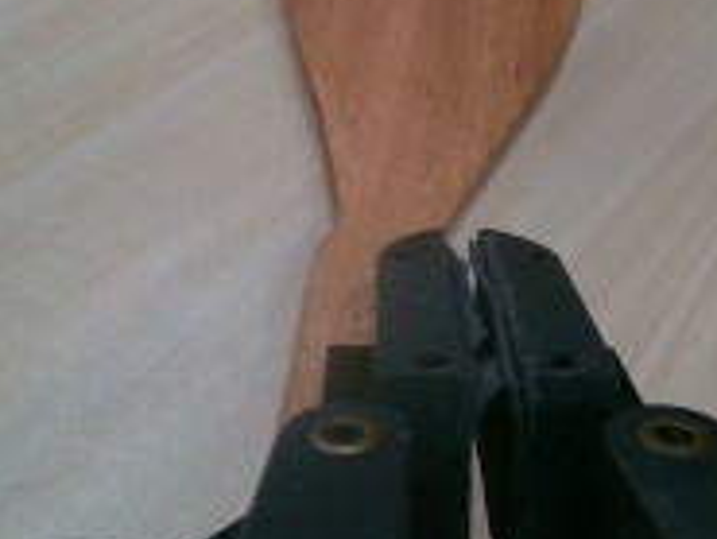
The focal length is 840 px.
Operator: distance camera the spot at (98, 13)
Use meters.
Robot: That's 0.172 meters.
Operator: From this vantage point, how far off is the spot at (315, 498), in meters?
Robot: Depth: 0.061 meters.
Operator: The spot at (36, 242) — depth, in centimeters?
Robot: The spot at (36, 242) sits about 14.4 centimeters away.
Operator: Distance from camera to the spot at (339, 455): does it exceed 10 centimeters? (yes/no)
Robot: no
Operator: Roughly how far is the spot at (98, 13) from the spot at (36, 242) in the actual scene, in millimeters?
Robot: Looks like 55 millimeters.
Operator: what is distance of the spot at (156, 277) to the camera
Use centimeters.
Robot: I'd say 14.6 centimeters.
